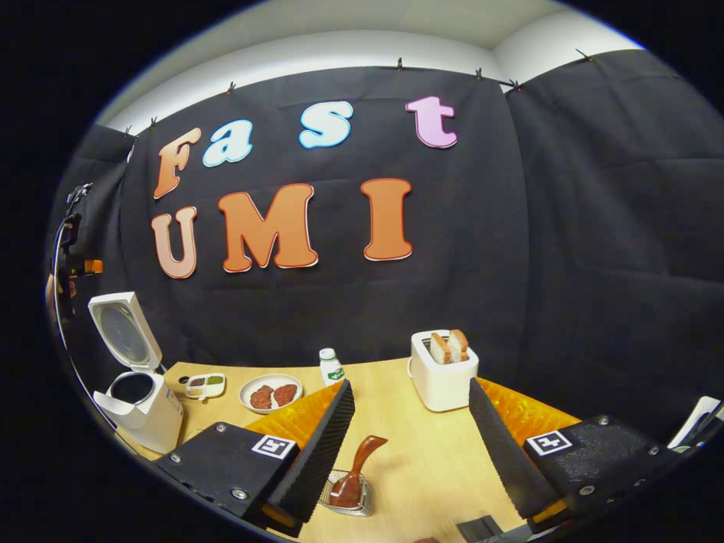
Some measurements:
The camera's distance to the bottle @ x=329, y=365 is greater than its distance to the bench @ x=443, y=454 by 200 millimetres.
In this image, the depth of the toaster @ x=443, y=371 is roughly 448 millimetres.
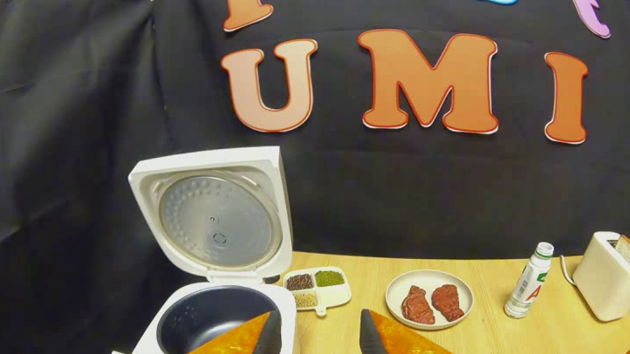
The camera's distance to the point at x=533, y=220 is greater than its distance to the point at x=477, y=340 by 219 millimetres.
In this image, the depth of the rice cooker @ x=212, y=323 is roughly 420 millimetres.
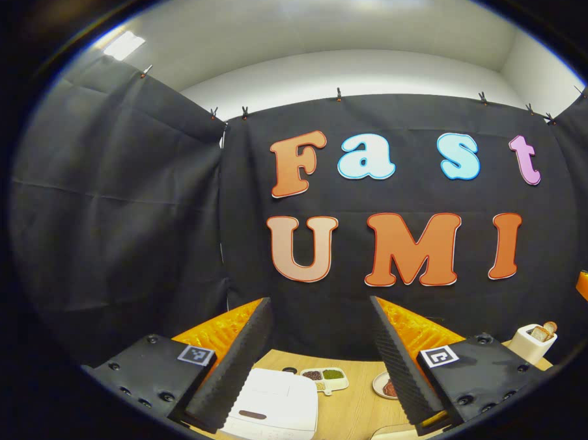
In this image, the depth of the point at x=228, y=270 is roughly 1023 millimetres.
